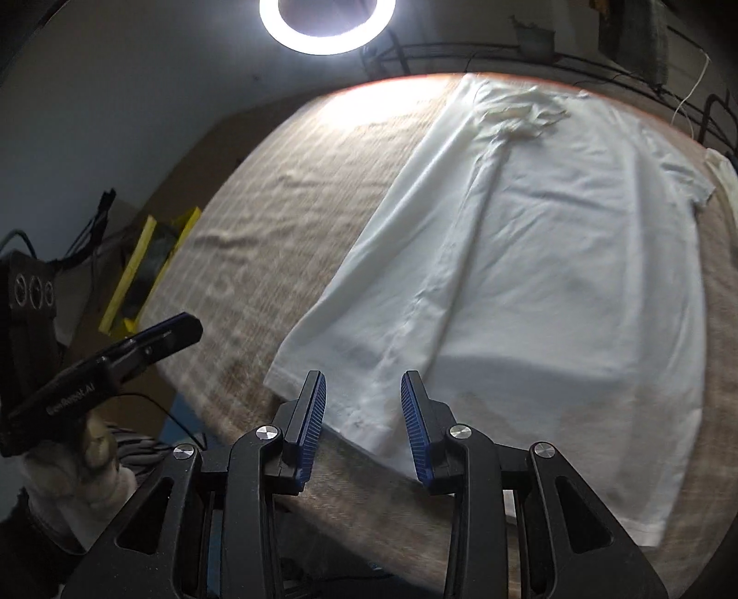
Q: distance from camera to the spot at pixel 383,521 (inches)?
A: Depth: 5.2 in.
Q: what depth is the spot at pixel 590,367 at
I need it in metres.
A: Somewhere near 0.126 m.
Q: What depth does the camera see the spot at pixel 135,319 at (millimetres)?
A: It's 494 mm away.
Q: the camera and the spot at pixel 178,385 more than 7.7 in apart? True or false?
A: True
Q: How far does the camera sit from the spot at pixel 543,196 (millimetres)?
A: 187 mm or so.
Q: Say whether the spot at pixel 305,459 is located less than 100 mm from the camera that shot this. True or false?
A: True
